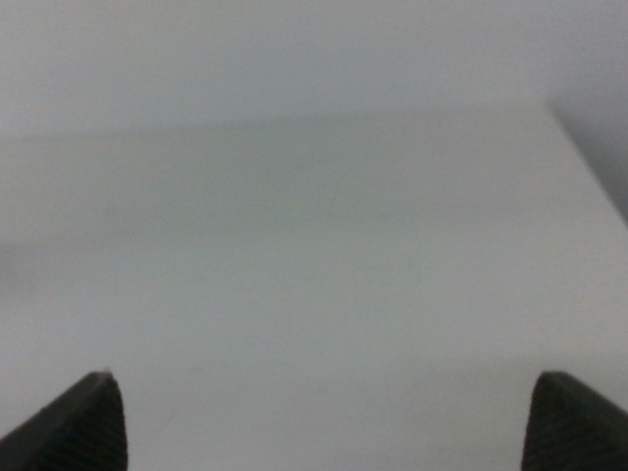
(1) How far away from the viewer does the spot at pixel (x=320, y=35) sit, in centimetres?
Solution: 59.1 cm
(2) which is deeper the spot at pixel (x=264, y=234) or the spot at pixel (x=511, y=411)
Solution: the spot at pixel (x=264, y=234)
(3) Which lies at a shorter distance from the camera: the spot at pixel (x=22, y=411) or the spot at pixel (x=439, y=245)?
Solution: the spot at pixel (x=22, y=411)
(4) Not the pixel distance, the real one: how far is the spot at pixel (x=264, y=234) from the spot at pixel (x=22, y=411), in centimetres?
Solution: 20.2 cm
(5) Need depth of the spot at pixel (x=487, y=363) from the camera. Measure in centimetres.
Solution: 36.1 cm
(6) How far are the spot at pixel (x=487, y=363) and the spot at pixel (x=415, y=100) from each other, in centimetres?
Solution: 33.2 cm
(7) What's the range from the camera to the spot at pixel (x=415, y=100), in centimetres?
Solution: 62.9 cm
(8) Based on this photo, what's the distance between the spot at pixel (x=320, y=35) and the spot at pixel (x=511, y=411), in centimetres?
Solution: 37.9 cm
